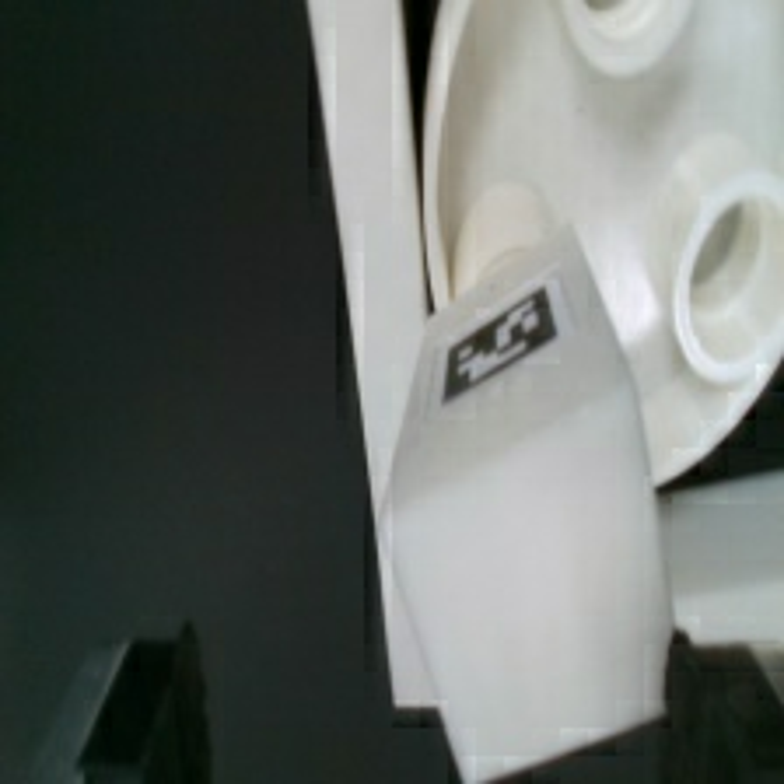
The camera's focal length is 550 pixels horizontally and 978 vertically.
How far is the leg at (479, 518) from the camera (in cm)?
7.4
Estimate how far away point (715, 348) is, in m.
0.151
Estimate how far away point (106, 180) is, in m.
0.171
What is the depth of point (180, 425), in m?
0.193
